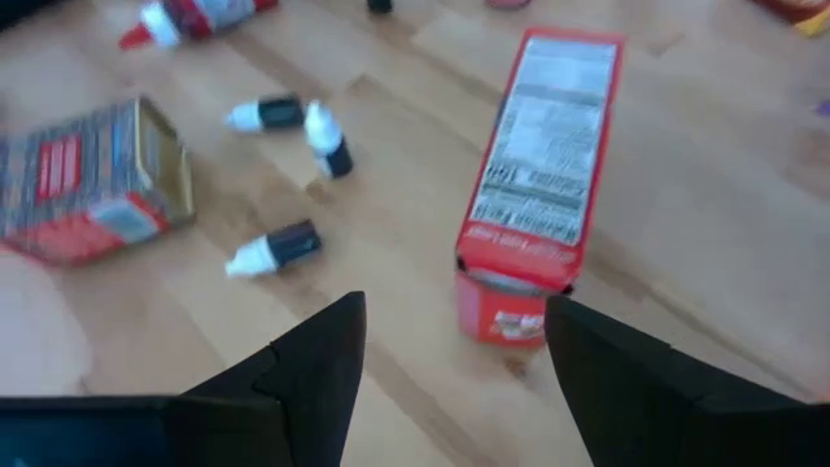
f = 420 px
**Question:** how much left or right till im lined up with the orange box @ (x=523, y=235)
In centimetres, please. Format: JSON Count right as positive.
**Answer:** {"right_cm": 2.4}

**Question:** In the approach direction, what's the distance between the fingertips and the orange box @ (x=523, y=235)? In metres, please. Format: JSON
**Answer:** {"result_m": 0.032}

